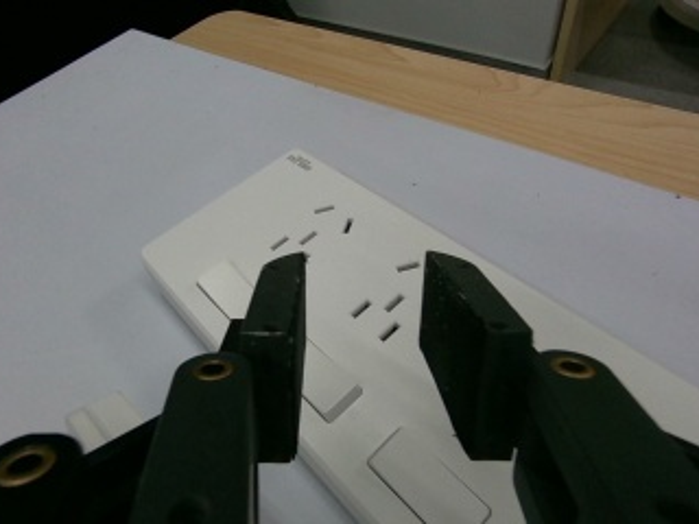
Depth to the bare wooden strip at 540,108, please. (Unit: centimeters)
29.1 cm
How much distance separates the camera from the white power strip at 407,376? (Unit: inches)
5.5 in
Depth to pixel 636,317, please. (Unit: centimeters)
17.2 cm
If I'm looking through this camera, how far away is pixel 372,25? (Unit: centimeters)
144.1 cm
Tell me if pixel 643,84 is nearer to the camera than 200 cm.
yes
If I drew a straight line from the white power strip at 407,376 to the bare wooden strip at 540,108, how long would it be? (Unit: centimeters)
22.0 cm
